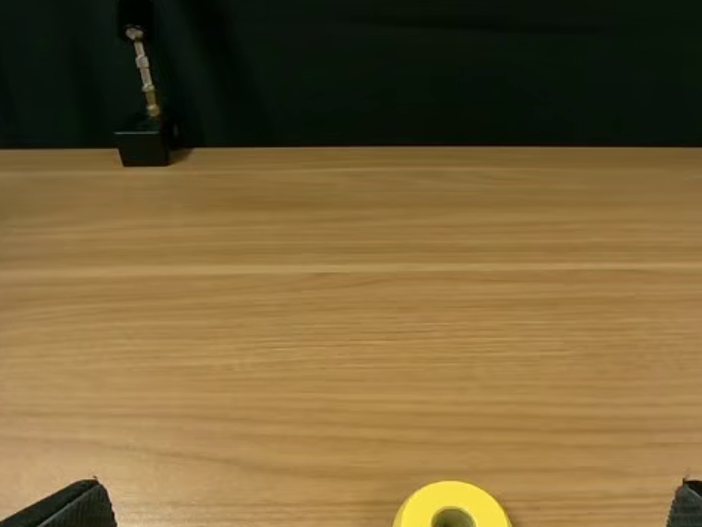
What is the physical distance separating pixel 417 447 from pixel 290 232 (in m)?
0.231

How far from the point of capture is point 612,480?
10.08 inches

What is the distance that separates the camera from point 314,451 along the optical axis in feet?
0.917

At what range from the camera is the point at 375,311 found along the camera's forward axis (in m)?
0.373

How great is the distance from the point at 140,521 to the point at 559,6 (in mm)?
630

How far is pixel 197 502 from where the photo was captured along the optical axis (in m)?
0.258

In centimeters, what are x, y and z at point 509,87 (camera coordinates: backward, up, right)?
(-67.5, 20.5, 18.5)

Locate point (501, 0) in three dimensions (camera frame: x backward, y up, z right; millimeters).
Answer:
(-632, 284, 164)

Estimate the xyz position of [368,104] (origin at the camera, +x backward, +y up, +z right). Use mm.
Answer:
(-705, 189, 22)

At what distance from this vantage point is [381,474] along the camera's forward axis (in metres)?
0.266

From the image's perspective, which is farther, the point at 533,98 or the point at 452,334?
the point at 533,98

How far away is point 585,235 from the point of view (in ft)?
1.456

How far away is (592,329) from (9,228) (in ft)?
1.486

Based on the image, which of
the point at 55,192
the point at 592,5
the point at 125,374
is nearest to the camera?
the point at 125,374

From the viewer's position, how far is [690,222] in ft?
1.499

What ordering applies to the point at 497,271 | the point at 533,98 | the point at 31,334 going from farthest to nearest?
1. the point at 533,98
2. the point at 497,271
3. the point at 31,334

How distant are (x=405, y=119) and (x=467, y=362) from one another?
44.5cm

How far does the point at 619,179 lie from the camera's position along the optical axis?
0.529 meters

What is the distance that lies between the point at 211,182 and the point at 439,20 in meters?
0.316

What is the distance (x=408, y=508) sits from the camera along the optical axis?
0.226 metres

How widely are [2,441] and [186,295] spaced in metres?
0.138

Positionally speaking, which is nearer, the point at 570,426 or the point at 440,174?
the point at 570,426
